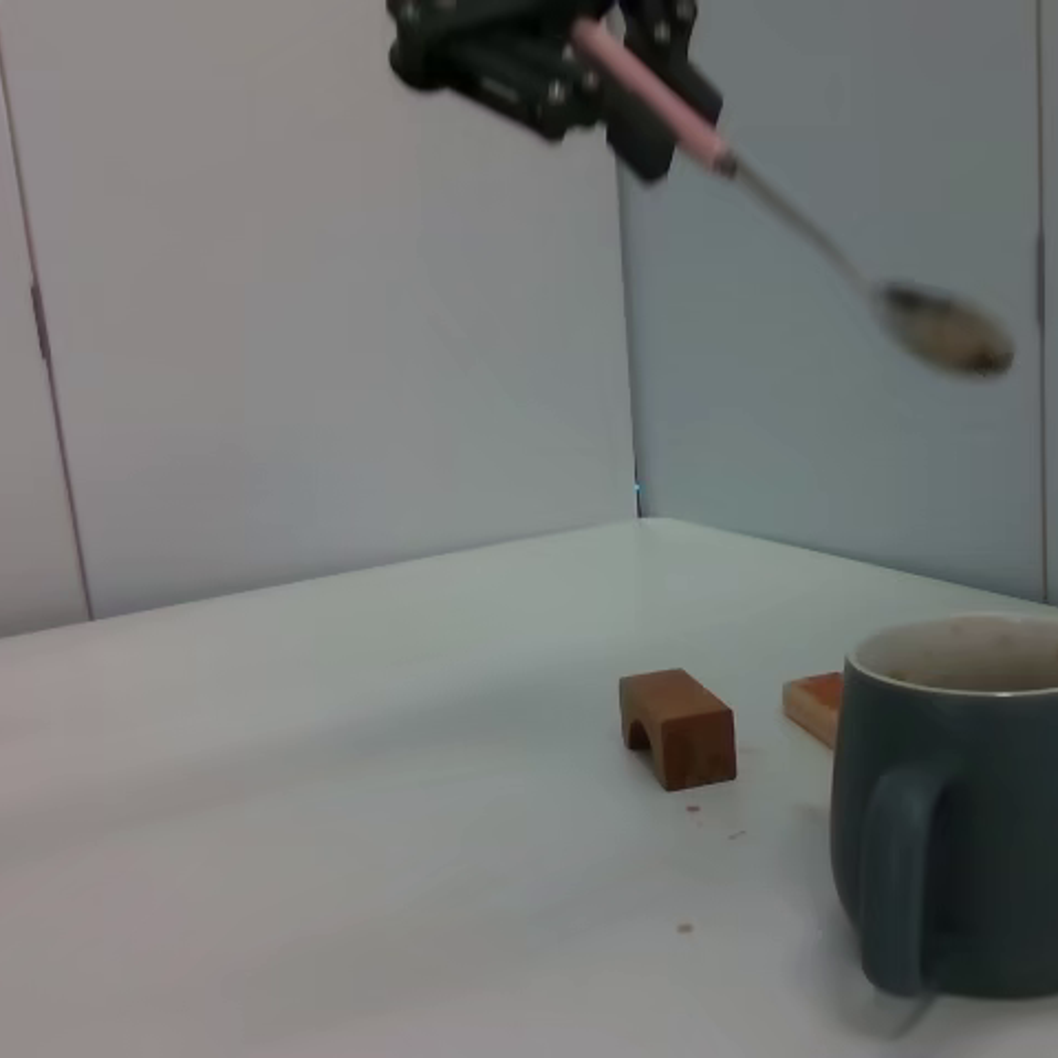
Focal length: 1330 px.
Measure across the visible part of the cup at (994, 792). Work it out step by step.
Actual size ≈ 11.3 cm
Edges: (994, 616), (994, 997)
Size in the image = 997 - 616 = 381 px
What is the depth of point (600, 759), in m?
0.556
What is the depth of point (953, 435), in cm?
77.5
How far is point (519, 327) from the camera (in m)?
0.985
